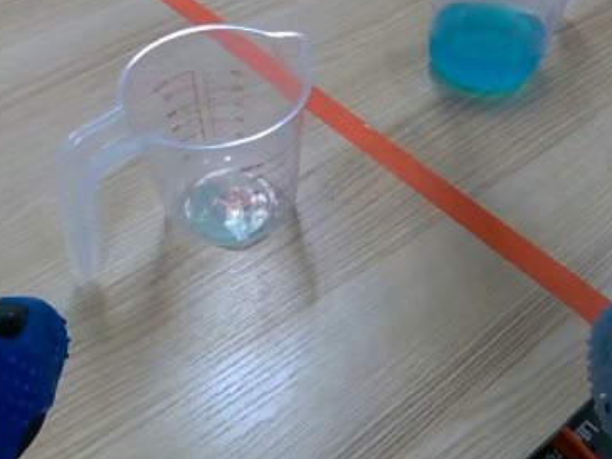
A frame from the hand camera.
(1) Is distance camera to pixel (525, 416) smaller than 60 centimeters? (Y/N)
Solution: Y.
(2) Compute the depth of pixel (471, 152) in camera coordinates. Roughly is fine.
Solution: Around 42 centimeters.
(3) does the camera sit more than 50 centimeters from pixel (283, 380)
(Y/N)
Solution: N.
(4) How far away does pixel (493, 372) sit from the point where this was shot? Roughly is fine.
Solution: Around 32 centimeters.
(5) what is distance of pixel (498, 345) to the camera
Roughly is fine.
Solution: Around 33 centimeters.
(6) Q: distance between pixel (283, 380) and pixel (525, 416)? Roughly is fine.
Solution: Around 11 centimeters.
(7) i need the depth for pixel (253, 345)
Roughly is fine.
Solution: Around 33 centimeters.
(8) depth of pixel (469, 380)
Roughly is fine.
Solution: Around 32 centimeters.
